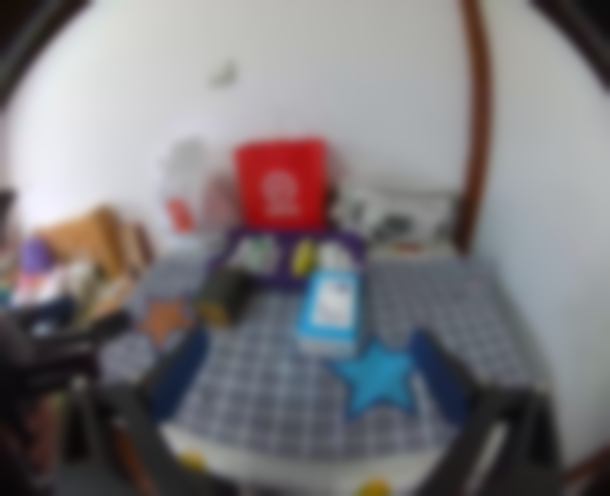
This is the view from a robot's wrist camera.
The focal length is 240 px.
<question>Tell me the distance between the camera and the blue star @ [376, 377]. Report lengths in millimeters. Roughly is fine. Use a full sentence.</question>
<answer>The z-distance from the camera to the blue star @ [376, 377] is 319 mm.</answer>
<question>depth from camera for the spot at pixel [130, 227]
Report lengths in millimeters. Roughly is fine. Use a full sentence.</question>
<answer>Along the camera's viewing axis, the spot at pixel [130, 227] is 794 mm out.</answer>
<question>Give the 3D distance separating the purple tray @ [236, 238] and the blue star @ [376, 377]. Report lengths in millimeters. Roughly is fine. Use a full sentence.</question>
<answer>The distance separating the purple tray @ [236, 238] and the blue star @ [376, 377] is roughly 498 mm.</answer>
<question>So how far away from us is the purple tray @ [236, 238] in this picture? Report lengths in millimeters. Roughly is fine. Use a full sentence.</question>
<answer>Looking through the camera, the purple tray @ [236, 238] is about 631 mm away.</answer>
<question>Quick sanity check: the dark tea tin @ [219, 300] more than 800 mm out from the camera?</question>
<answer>No</answer>
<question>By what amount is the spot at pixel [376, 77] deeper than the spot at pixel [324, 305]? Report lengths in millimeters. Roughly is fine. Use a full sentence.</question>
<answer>The spot at pixel [376, 77] is farther from the camera than the spot at pixel [324, 305] by 124 mm.</answer>
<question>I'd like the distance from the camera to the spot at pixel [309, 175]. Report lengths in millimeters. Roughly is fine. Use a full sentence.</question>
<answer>Looking through the camera, the spot at pixel [309, 175] is about 572 mm away.</answer>
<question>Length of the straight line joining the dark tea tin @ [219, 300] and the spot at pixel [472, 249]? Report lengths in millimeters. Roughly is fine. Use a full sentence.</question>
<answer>The spot at pixel [472, 249] lies at a distance from the dark tea tin @ [219, 300] of about 794 mm.</answer>
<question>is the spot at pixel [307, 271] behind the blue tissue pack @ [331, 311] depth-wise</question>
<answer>Yes</answer>
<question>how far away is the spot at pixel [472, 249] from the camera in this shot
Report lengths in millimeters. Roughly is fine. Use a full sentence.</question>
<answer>As far as I can tell, the spot at pixel [472, 249] is 681 mm from the camera.</answer>
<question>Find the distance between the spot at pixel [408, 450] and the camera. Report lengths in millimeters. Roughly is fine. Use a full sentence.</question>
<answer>The image puts the spot at pixel [408, 450] at a depth of 216 mm.</answer>
